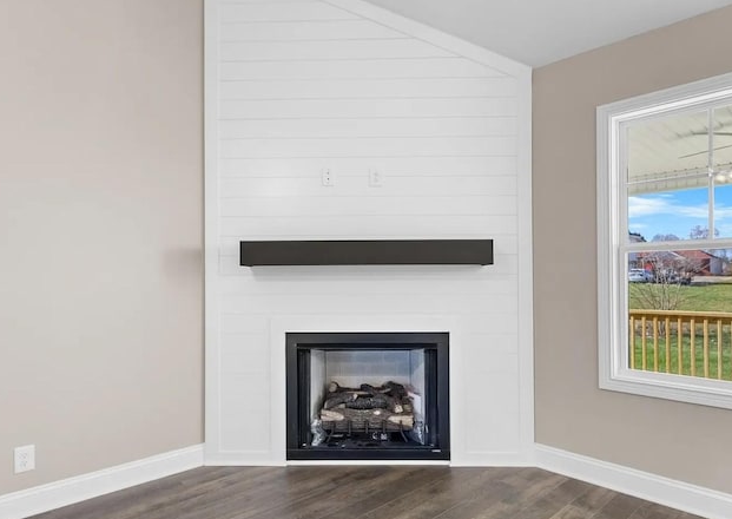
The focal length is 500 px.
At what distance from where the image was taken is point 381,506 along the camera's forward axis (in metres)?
2.50

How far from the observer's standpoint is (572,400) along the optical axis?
9.62 ft

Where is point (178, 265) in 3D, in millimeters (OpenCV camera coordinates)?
(-1127, 39, 3015)

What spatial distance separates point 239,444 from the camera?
3069mm

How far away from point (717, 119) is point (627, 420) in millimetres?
1620

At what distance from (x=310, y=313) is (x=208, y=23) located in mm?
1905

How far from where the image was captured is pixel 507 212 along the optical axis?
3.09 metres

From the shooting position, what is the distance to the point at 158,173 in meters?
2.93

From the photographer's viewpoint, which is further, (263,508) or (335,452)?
(335,452)

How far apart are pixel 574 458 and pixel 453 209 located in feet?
5.27

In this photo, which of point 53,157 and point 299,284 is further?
point 299,284

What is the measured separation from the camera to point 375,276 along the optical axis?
10.1ft

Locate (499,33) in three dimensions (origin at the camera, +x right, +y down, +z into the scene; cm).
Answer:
(77, -131, 291)

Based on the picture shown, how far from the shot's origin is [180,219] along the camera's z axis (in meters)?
3.03

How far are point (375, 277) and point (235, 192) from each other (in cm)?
101

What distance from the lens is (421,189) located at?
3089 millimetres

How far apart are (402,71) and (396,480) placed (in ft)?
7.95

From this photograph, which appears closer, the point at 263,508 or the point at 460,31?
the point at 263,508

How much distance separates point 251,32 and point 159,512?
2732mm

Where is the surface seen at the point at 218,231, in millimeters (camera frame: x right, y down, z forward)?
(-909, -171, 3092)

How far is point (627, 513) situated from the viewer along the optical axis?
95.8 inches
